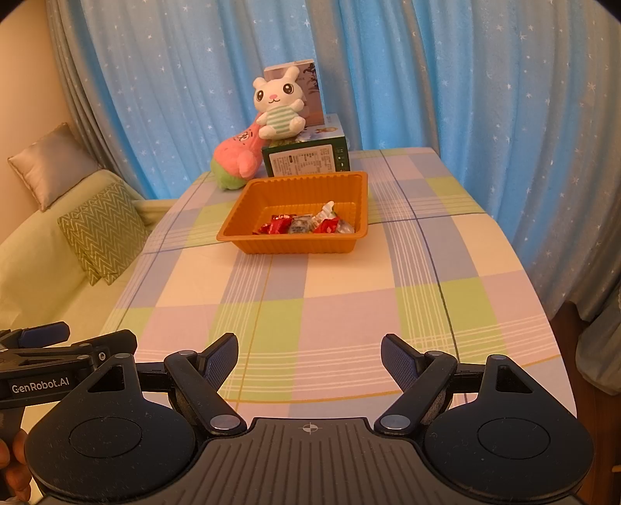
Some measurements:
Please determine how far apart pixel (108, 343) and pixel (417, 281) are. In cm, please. That's roughly 42.3 cm.
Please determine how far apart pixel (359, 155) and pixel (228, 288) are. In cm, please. That's roughly 57.5 cm.
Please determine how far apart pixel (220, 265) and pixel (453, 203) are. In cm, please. That's roughly 51.2 cm.
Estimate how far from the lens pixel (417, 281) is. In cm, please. Close to 44.4 cm.
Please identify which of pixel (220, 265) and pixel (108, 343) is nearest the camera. That would be pixel (108, 343).
